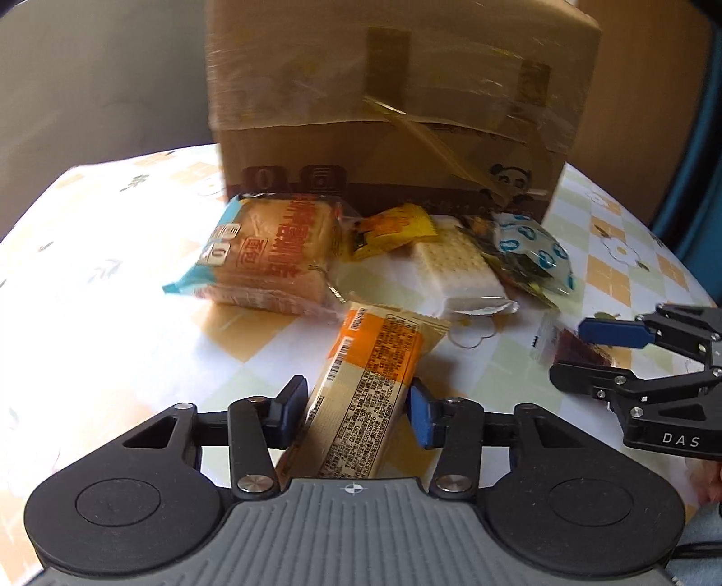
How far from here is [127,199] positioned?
265mm

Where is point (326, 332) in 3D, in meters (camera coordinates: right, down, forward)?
(-0.017, 0.017, 0.176)

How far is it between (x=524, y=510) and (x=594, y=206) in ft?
1.365

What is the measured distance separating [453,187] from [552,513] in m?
0.221

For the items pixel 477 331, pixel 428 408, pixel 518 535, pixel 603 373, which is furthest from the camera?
pixel 477 331

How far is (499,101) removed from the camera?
0.588 feet

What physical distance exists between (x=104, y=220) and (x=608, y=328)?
401mm

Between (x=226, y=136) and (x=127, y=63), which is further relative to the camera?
(x=127, y=63)

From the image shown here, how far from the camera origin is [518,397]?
15.4 cm

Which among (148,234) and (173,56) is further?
(173,56)

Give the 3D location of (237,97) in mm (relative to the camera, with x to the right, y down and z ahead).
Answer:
(-74, -123, 170)

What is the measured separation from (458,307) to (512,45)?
16.9 cm

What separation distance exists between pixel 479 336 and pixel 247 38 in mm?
218

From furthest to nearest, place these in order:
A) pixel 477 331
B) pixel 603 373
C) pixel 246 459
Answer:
pixel 477 331 > pixel 603 373 > pixel 246 459

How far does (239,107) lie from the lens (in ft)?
0.574

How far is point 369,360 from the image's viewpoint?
0.410ft

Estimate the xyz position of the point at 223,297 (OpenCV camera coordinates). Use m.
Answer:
(-0.069, -0.001, 0.165)

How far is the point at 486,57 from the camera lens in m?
0.157

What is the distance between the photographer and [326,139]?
0.197 metres

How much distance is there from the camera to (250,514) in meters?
0.050

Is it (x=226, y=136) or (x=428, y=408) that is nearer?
(x=428, y=408)

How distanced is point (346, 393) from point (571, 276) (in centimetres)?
18.1

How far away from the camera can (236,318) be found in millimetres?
177
